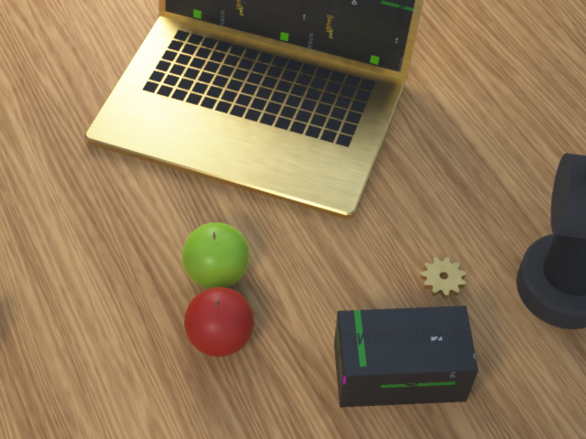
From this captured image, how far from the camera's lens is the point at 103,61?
3.958ft

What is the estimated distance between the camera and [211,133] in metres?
1.124

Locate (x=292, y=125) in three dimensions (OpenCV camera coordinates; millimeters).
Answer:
(-1, -111, 1133)

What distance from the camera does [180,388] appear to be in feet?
3.108

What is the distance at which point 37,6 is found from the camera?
126.3cm

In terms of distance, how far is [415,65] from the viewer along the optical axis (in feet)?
3.977

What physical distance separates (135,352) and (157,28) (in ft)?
1.502

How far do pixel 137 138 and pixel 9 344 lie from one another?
0.938 feet

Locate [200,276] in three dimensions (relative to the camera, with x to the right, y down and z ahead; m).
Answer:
(-0.094, 0.058, 0.975)

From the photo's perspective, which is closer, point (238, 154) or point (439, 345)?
point (439, 345)

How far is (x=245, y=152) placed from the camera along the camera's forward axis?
1.109m

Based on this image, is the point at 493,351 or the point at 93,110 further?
the point at 93,110

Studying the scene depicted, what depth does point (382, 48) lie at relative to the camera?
1165 mm

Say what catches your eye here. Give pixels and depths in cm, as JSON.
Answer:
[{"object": "gear", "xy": [440, 283], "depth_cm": 101.4}, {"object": "box", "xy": [404, 356], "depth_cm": 89.5}]

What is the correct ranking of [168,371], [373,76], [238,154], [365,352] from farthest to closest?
[373,76]
[238,154]
[168,371]
[365,352]

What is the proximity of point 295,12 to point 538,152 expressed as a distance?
339mm

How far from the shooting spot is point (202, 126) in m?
1.131

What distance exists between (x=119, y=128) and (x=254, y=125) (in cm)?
15.8
